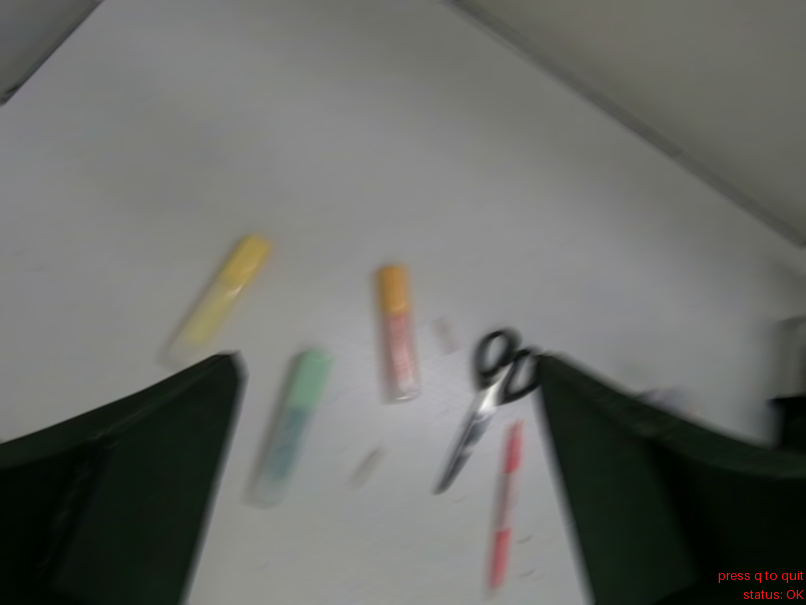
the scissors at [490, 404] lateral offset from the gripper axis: Right by 8.1 cm.
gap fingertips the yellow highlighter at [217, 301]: 26.9 cm.
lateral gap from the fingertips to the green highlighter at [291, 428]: Left by 8.0 cm.
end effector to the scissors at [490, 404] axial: 13.0 cm.
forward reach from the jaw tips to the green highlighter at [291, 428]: 8.3 cm.
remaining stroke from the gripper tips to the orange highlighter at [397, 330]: 16.9 cm.
